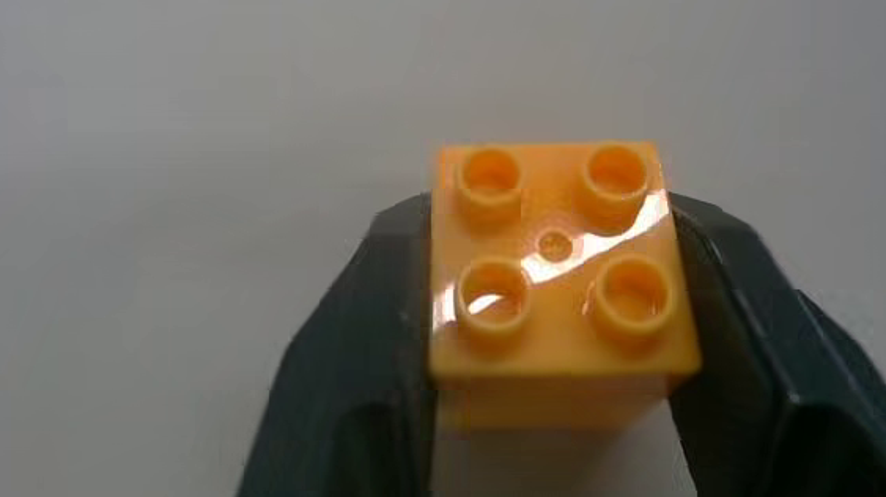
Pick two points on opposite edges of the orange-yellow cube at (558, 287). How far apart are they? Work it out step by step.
True span ≈ 3.2 cm
Edge pixels: (432, 290), (685, 284)
Span in the image = √((685 - 432)² + (290 - 284)²) = 253 px
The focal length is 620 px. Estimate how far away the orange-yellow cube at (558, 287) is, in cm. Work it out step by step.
Depth = focal length × true span / span in the image = 620 × 3.2 / 253 = 7.8 cm
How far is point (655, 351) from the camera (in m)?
0.072
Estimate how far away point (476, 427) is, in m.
0.088
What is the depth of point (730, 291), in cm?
6.8
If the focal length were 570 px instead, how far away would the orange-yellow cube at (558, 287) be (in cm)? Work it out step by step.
Depth = focal length × true span / span in the image = 570 × 3.2 / 253 = 7.2 cm
